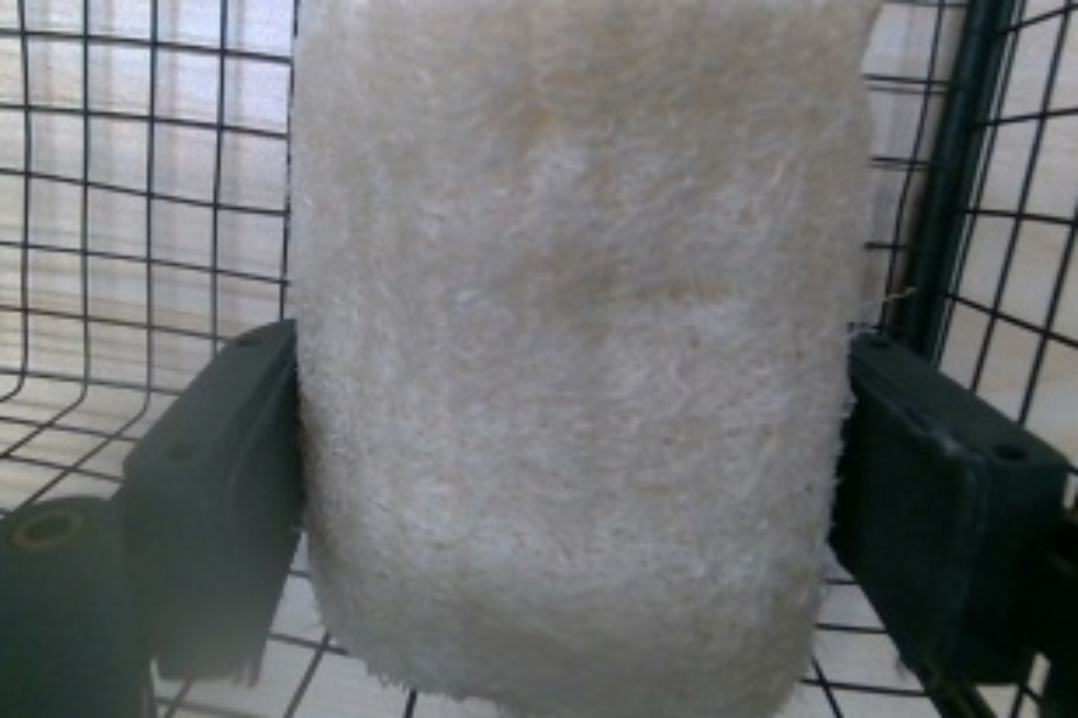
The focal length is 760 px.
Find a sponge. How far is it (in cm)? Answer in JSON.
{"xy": [582, 197], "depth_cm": 5.8}
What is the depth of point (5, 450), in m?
0.157
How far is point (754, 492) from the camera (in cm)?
6.7
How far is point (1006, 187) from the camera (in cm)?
12.0
